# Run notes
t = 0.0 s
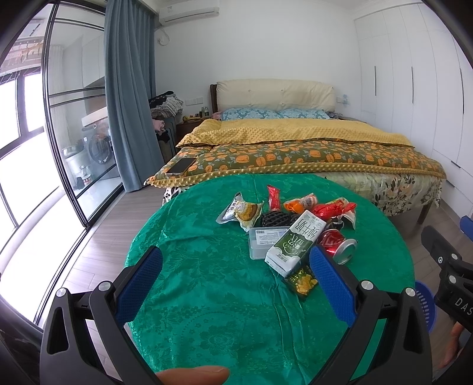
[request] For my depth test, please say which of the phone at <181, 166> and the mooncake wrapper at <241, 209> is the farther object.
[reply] The phone
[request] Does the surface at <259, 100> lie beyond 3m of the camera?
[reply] No
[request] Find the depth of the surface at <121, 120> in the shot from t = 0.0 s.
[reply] Approximately 1.312m
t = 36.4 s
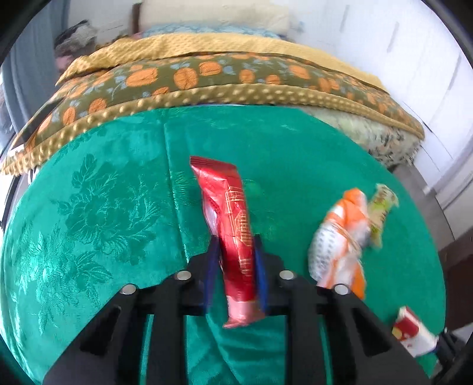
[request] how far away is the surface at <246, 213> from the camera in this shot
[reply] Approximately 0.109m
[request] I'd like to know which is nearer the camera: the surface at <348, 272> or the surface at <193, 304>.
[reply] The surface at <193, 304>
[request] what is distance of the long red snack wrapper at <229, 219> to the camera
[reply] Approximately 0.106m
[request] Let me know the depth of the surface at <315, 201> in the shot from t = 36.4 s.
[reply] Approximately 0.165m
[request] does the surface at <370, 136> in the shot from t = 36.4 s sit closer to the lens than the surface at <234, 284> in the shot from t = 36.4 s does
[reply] No
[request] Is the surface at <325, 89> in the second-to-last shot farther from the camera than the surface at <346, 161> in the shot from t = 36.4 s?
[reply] Yes
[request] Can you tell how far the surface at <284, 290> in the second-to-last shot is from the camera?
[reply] Approximately 0.267m
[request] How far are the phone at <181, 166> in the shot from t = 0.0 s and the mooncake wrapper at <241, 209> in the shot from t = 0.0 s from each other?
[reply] Approximately 0.394m
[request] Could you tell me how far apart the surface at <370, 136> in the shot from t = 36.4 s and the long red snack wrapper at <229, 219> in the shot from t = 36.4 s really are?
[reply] Approximately 0.577m
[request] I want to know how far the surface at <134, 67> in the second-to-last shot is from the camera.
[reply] Approximately 1.247m
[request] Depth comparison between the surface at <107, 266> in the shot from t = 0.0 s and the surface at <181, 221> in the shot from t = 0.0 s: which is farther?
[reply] The surface at <107, 266> in the shot from t = 0.0 s
